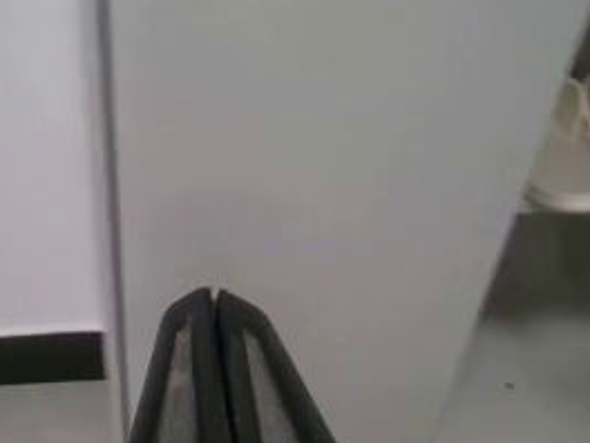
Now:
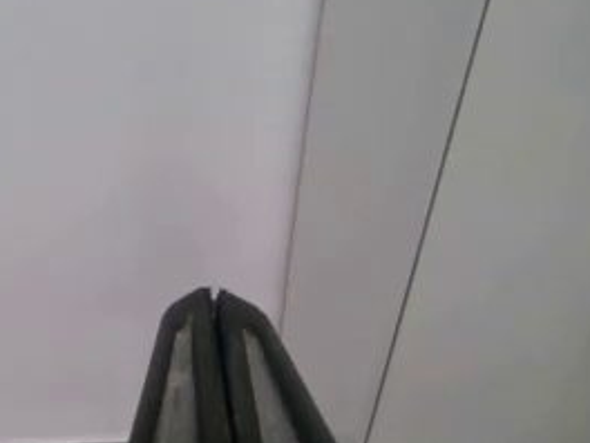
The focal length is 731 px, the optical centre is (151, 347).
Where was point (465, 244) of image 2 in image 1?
out of view
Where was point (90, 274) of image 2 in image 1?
out of view
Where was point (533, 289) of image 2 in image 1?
out of view
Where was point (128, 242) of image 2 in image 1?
out of view
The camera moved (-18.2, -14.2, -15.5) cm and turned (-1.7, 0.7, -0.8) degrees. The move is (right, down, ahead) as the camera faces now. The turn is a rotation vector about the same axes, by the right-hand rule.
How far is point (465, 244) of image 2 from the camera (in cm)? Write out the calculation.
In image 1: out of view, so can't triangulate
Estimated depth ≈ 40.2 cm
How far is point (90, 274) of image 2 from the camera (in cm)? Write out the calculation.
In image 1: out of view, so can't triangulate
Estimated depth ≈ 69.7 cm
